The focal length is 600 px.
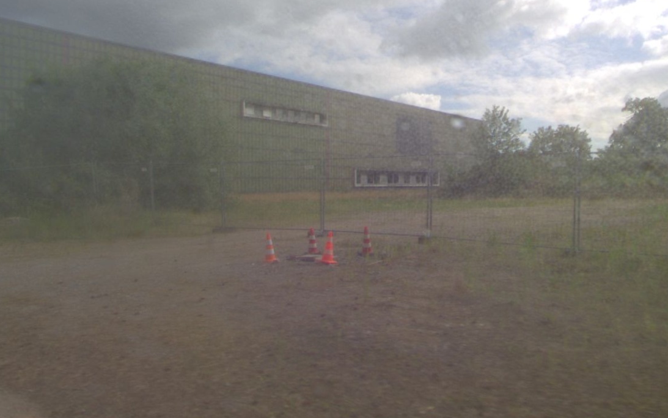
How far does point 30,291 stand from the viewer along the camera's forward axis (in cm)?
907

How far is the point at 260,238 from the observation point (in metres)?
15.6

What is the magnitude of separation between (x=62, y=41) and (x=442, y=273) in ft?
118

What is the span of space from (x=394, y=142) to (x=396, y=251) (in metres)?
57.7

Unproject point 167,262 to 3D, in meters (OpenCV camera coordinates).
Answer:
(-3.03, 0.95, 11.67)

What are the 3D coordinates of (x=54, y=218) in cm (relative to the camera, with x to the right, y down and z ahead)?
(-844, 25, 1960)

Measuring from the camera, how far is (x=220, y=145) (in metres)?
27.9

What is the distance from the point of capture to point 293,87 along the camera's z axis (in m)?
54.5

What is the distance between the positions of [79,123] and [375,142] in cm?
4308

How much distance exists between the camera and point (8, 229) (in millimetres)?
19243

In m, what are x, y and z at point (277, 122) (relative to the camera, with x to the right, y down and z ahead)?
(-4.81, -7.34, 53.08)

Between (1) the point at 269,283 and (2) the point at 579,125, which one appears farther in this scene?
(2) the point at 579,125

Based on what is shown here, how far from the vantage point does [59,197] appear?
879 inches

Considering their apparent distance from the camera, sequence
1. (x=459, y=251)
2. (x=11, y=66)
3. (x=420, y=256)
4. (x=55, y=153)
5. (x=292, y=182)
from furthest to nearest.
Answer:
(x=292, y=182), (x=11, y=66), (x=55, y=153), (x=459, y=251), (x=420, y=256)

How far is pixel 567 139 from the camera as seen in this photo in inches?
2907

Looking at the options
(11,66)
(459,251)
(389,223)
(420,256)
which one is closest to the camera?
(420,256)

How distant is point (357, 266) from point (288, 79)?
45.7 metres

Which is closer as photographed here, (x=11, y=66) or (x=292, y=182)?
(x=11, y=66)

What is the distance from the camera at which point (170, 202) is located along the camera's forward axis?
85.7ft

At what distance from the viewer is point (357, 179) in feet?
204

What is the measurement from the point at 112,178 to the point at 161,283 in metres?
17.7

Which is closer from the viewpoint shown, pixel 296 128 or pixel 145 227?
pixel 145 227

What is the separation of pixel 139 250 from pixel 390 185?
5417cm
